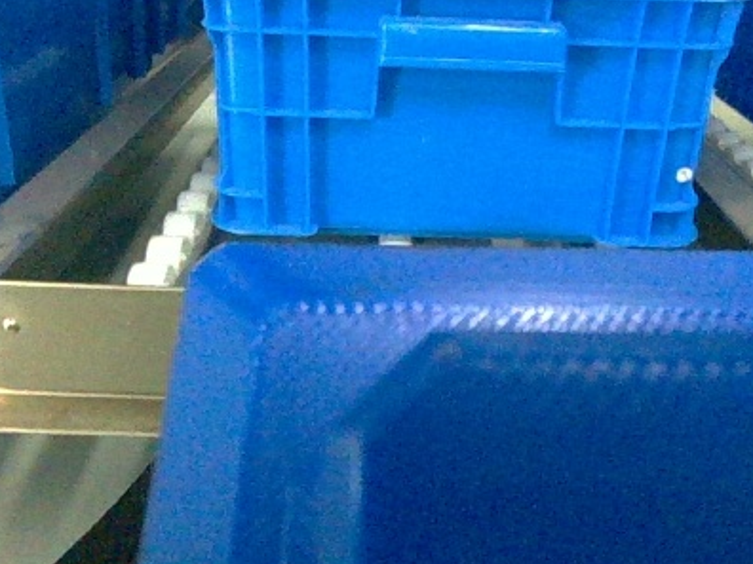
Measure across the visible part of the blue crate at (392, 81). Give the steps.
Real span ≈ 29.0 cm
Endpoints: (218, 76), (710, 91)
Span in the image = √((710 − 218)² + (91 − 76)²) = 492 px
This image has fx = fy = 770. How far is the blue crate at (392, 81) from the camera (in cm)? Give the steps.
Distance = focal length × real span / span in the image = 770 × 29.0 / 492 = 45.4 cm
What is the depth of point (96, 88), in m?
0.683
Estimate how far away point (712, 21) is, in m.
0.433
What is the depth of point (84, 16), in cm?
64.3
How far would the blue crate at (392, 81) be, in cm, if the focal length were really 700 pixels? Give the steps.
Distance = focal length × real span / span in the image = 700 × 29.0 / 492 = 41.3 cm
